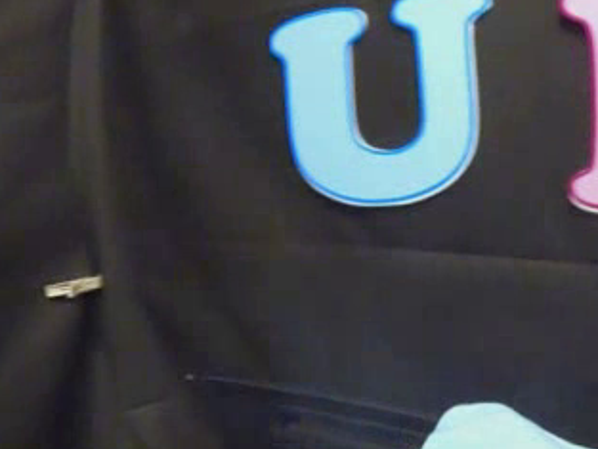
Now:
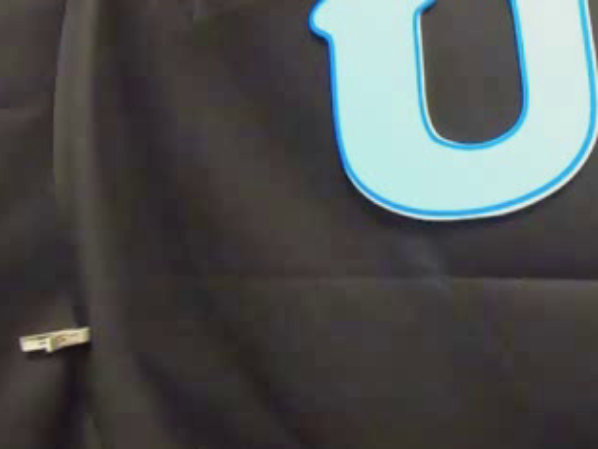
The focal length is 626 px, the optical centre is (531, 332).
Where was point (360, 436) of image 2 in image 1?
[310, 365]
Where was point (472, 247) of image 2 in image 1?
[388, 226]
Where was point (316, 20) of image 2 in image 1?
[274, 44]
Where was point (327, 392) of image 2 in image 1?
[286, 331]
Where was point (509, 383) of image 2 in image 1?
[413, 329]
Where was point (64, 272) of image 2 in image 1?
[81, 232]
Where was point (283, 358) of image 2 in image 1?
[254, 304]
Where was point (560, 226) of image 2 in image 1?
[452, 213]
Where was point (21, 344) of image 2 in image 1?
[46, 292]
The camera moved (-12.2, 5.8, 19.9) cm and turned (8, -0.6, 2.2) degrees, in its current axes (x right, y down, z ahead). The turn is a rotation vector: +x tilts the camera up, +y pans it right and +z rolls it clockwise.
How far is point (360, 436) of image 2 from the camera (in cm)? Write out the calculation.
In image 1: (310, 365)
Lens distortion: too large to triangulate
Estimated depth ≈ 68.6 cm
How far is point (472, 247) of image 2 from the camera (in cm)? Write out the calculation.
In image 1: (388, 226)
Lens distortion: too large to triangulate
Estimated depth ≈ 58.9 cm
